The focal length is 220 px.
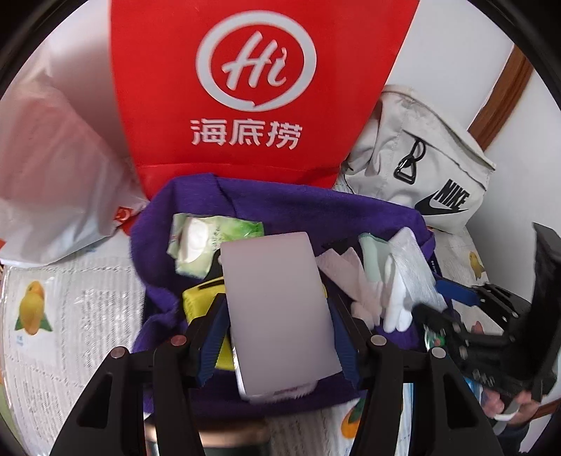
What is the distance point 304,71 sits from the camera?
0.120 metres

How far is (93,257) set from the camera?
166mm

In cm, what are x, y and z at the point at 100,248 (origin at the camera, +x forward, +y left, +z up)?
(17.3, 18.8, -0.5)

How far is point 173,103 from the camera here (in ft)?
0.415

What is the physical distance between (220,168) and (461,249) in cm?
45.9

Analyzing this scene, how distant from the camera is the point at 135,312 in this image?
0.157 metres

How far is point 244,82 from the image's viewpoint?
0.124 meters

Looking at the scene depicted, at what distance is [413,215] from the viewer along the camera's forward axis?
10.31 inches

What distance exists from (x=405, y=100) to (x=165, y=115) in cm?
26.7

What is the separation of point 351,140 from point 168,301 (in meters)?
0.216

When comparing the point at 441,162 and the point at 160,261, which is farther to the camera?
the point at 441,162

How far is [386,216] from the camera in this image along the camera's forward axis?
0.853 ft

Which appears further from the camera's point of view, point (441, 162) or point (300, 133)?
point (441, 162)

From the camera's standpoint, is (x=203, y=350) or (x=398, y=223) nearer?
(x=203, y=350)

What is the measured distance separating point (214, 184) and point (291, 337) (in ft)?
0.521

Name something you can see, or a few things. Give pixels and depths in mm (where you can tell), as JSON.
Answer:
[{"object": "pale sachet", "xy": [200, 242], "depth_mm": 175}, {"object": "tabletop", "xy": [69, 316]}]

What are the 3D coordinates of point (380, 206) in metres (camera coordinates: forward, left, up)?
(0.252, -0.134, 0.049)

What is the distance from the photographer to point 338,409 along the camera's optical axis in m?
0.152
